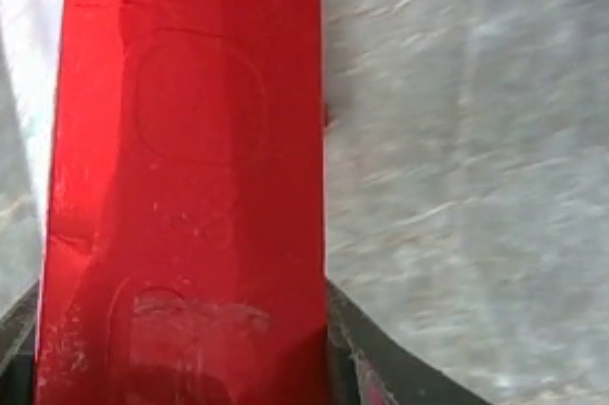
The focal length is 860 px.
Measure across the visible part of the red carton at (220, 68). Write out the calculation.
Physical size ~ 3.6 cm
Endpoints: (60, 68), (319, 68)
Size in pixels = 319 - 60 = 259 px
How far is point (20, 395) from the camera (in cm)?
9.3
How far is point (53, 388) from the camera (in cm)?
9.4
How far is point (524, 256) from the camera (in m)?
0.23
